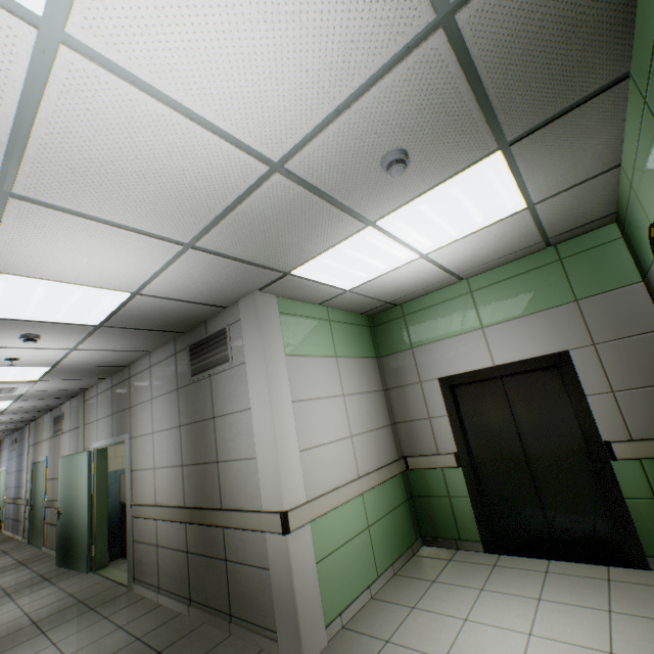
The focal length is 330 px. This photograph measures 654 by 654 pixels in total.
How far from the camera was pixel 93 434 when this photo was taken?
6406 millimetres

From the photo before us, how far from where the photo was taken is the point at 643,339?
3.22m

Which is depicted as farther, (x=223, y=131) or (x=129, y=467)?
(x=129, y=467)

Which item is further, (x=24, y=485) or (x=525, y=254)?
(x=24, y=485)

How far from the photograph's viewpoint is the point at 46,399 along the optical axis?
22.9 feet

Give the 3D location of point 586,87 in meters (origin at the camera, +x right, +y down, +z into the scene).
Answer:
(1.36, -1.25, 1.71)

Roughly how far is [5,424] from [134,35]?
41.3 ft

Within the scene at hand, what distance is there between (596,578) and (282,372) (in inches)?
140

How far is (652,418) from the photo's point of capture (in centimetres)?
313

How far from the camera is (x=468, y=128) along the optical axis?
1835mm

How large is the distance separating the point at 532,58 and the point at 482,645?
384cm

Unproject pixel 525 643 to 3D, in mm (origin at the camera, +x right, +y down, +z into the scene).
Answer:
(1499, 2386, 2467)

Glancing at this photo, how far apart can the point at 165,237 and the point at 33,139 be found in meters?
0.91

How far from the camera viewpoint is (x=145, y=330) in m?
4.04

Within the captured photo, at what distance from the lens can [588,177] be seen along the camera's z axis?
253 cm

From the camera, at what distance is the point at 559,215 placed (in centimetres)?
305

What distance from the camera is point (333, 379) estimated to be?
4.07 metres

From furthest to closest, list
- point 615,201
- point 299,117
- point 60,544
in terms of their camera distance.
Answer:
point 60,544 → point 615,201 → point 299,117

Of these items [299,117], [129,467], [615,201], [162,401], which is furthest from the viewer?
[129,467]

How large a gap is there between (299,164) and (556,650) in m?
3.76

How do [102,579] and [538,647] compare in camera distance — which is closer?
[538,647]

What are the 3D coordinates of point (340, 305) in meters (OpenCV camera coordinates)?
(0.19, -0.30, 4.45)

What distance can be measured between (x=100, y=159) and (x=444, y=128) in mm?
1791
